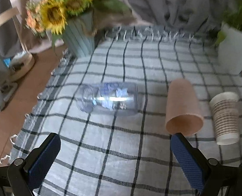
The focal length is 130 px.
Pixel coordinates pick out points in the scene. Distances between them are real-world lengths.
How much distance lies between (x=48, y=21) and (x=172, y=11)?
0.429 meters

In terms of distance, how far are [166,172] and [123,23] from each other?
1.796ft

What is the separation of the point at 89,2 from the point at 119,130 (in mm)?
333

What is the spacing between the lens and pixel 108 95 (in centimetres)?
24.8

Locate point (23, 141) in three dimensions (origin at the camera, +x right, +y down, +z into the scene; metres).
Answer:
(-0.248, 0.114, 0.264)

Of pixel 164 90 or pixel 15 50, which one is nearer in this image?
pixel 164 90

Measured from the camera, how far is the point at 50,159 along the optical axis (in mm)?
83

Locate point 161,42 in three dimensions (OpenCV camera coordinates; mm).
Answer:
(162, -219, 479)

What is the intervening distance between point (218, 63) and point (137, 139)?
1.306 feet

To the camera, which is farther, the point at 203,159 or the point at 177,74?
the point at 177,74

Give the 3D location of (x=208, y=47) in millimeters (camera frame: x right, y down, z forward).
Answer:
(363, -205, 434)

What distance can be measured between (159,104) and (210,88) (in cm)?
16.5

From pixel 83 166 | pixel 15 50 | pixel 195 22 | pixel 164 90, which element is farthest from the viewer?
pixel 15 50

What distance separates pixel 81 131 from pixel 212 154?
0.925ft

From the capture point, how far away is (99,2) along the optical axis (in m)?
0.368

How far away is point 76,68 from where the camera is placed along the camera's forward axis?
1.404 ft

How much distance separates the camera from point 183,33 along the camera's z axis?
0.456m

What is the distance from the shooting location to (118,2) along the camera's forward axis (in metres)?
0.381

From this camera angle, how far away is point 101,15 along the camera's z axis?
46.0 cm

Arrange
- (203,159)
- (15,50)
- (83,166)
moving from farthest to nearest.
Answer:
1. (15,50)
2. (83,166)
3. (203,159)

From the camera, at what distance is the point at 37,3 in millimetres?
269

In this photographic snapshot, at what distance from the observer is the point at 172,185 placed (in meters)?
0.185
